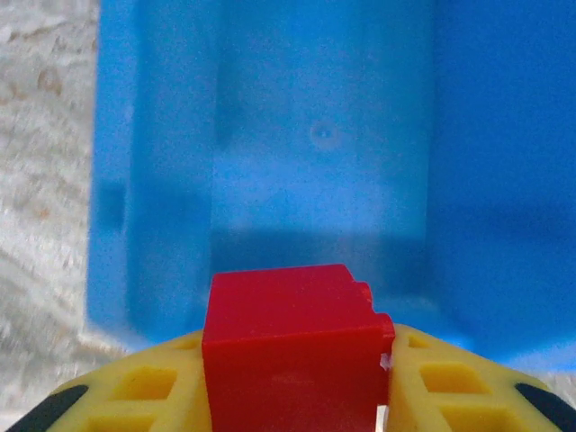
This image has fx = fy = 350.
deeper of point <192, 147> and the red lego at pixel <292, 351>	Point <192, 147>
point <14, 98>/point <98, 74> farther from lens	Point <14, 98>
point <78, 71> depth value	0.199 m
